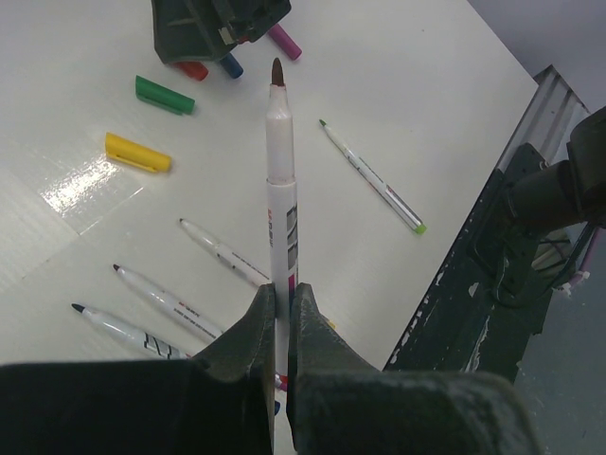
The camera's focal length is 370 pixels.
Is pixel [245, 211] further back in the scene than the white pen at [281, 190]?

Yes

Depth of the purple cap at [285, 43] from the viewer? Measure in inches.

About 12.9 inches

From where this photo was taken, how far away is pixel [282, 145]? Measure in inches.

About 4.4 inches

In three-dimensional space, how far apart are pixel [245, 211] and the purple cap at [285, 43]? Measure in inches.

About 6.5 inches

